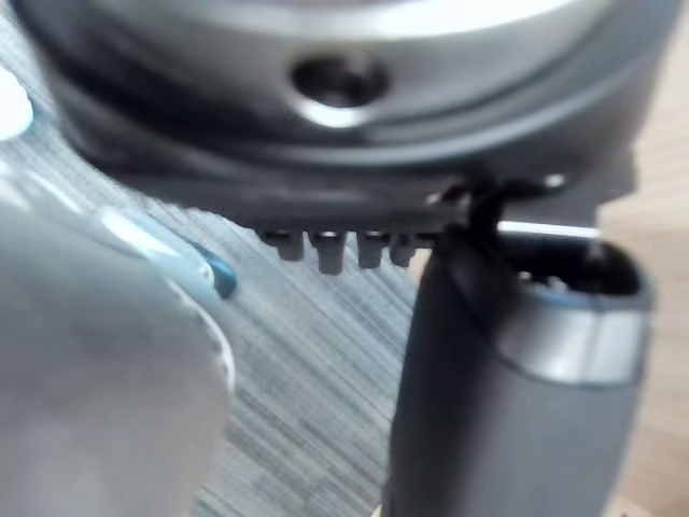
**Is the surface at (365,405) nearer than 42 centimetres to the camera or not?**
no

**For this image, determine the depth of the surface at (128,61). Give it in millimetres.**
41 millimetres

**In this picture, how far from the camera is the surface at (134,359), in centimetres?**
14.8 centimetres

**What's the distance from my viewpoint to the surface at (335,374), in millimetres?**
600 millimetres

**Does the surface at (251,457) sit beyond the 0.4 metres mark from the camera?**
yes

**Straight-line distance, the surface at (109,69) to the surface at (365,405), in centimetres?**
63.3 centimetres

